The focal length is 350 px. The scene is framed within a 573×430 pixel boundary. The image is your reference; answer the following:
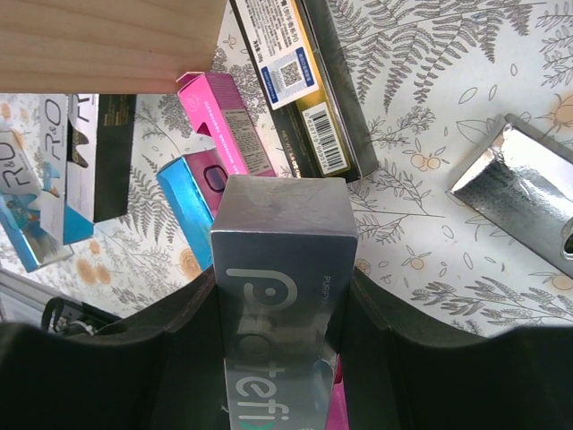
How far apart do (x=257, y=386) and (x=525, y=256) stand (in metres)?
0.19

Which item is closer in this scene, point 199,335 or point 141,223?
point 199,335

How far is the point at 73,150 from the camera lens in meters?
0.35

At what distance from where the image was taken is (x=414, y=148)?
0.787ft

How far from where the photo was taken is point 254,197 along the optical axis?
0.11 m

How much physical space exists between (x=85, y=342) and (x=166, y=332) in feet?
0.09

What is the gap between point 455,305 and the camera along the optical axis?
25.9 cm

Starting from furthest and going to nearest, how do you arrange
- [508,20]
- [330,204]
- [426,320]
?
1. [508,20]
2. [330,204]
3. [426,320]

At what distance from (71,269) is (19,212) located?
0.342ft

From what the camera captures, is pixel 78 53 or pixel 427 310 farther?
pixel 427 310

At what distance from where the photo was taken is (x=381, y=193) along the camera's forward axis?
26.0 centimetres

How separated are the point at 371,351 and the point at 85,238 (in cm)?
45.9

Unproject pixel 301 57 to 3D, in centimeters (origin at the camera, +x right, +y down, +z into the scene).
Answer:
(0.9, -10.0, 21.7)

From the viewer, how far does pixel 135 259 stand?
1.401ft

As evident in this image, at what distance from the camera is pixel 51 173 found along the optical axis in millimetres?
388

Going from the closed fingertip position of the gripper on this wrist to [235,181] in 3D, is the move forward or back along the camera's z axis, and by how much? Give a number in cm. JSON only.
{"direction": "back", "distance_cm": 2.7}

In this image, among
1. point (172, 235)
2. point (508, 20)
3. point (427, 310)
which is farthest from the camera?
point (172, 235)

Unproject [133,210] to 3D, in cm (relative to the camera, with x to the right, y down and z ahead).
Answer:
(-17.5, -0.9, 40.1)

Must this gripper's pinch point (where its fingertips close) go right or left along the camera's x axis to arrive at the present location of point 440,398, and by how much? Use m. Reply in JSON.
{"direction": "right", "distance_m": 0.024}

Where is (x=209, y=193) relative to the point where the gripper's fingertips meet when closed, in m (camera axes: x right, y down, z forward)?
(-0.061, -0.040, 0.138)

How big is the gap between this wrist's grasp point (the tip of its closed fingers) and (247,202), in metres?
0.05

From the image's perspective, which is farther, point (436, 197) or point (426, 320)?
point (436, 197)

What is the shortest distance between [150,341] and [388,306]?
5.8cm

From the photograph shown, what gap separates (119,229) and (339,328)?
0.38 metres

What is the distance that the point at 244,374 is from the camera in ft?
0.44

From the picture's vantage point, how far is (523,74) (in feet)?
0.66

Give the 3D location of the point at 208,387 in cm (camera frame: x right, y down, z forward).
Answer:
(-2.1, 4.6, 9.5)
